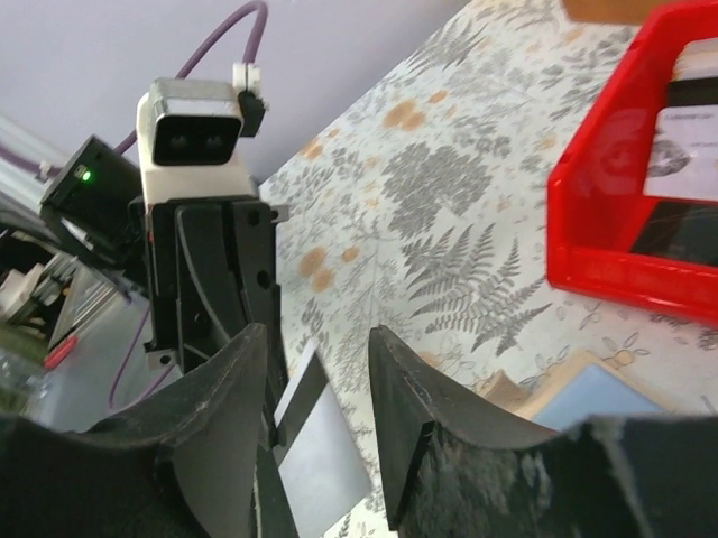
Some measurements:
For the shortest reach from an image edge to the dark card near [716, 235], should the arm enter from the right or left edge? right
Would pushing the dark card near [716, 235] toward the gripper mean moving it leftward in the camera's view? yes
